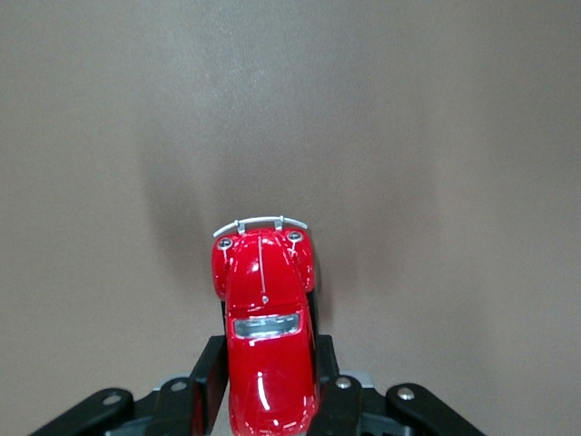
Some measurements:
distance camera the spot at <292, 55>
Round it. 6 in
distance camera the spot at <112, 185>
Round it. 7 in
distance camera the spot at <75, 361>
Round it. 7 in
